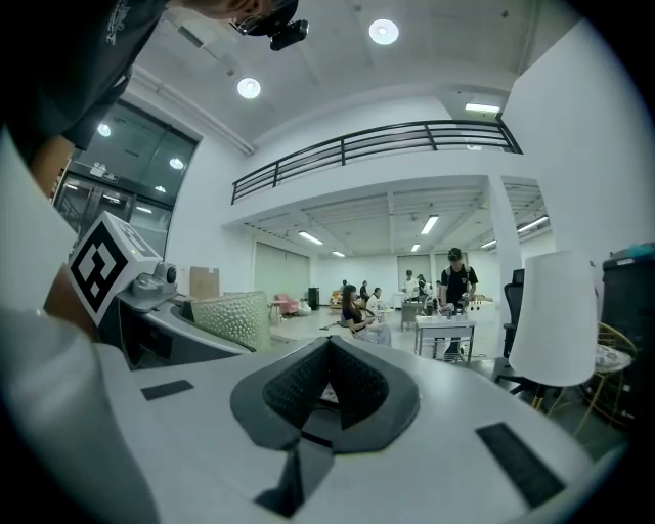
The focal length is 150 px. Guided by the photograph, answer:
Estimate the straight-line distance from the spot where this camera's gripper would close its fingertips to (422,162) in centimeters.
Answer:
251.5

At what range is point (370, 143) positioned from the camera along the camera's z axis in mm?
2266

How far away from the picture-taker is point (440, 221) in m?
3.579

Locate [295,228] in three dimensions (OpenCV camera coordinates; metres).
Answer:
(-0.977, -0.946, 4.338)

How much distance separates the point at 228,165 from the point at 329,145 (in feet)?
9.593

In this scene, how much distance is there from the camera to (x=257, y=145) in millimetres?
3719

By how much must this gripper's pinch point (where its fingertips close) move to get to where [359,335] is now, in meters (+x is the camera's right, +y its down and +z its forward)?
(0.413, 0.930, 1.836)

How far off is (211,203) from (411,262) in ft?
22.569

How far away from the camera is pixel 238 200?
138.22 inches

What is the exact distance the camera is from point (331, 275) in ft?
21.702

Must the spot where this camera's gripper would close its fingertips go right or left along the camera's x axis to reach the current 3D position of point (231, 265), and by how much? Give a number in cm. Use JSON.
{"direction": "left", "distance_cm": 255.5}

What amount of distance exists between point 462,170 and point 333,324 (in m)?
4.626

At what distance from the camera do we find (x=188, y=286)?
104.99 inches

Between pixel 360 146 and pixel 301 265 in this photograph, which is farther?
pixel 301 265

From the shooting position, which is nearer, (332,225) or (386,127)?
(386,127)

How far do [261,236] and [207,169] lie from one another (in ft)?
8.019

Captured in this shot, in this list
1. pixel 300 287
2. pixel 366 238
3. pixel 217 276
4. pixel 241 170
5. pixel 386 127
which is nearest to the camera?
pixel 386 127

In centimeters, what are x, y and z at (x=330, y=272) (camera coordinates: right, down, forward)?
(3.1, 47.6, 663.3)

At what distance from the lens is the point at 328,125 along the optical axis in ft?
9.234

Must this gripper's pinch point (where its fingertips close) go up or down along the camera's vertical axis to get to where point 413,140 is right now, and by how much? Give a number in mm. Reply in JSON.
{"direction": "up", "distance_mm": 2056}

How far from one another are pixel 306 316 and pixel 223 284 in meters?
3.011

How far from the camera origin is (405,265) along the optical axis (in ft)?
19.161

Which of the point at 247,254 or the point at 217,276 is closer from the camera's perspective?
the point at 217,276

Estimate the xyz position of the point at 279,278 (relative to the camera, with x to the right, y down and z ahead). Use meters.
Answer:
(-1.797, 0.626, 5.478)

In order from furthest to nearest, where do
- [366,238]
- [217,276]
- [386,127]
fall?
[366,238], [217,276], [386,127]

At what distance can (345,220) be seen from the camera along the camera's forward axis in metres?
3.752

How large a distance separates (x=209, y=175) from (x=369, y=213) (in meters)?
4.066
